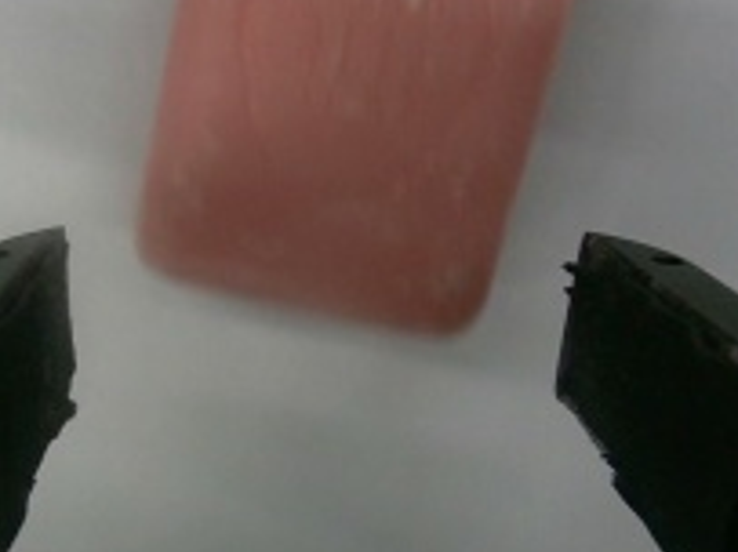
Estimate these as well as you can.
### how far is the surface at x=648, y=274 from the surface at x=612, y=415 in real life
0.7 inches.

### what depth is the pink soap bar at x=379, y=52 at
4.1 inches.

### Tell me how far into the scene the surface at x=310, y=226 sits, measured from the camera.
4.3 inches.

